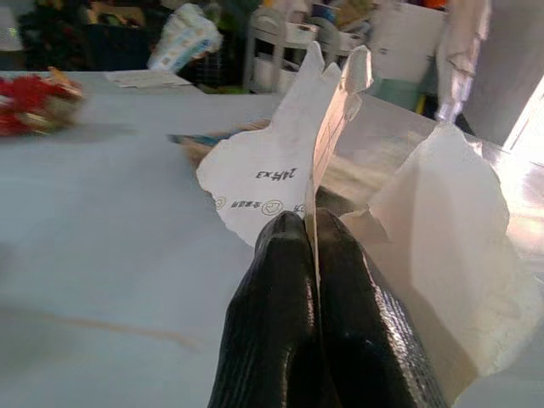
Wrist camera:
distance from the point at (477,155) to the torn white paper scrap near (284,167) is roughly 63 millimeters
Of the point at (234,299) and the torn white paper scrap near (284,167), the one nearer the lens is the point at (234,299).
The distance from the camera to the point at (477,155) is 105 millimeters.
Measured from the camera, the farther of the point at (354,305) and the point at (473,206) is the point at (473,206).
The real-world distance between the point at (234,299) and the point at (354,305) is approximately 23 millimeters.
